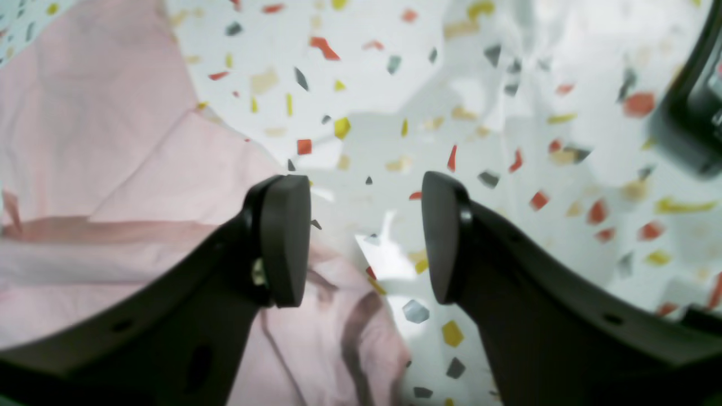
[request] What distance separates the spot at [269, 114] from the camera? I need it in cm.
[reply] Roughly 16.9 cm.
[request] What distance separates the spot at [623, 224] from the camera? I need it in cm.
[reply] Roughly 13.7 cm.
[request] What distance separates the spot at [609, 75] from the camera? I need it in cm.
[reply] Roughly 13.4 cm.
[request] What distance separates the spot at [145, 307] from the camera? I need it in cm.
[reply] Roughly 5.7 cm.
